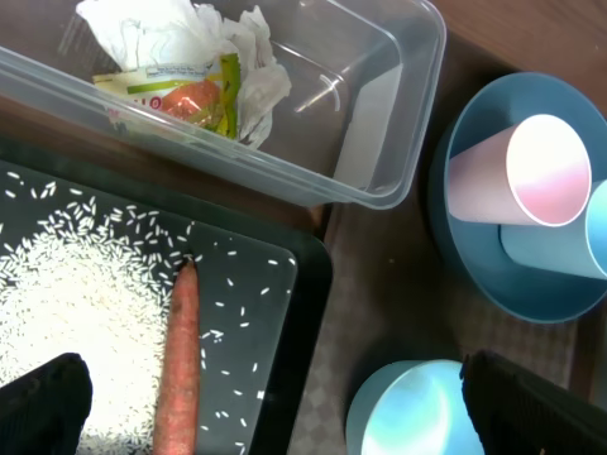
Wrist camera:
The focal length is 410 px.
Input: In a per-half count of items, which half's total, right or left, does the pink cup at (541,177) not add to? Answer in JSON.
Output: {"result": "left"}
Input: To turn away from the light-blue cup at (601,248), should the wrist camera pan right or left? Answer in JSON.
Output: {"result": "left"}
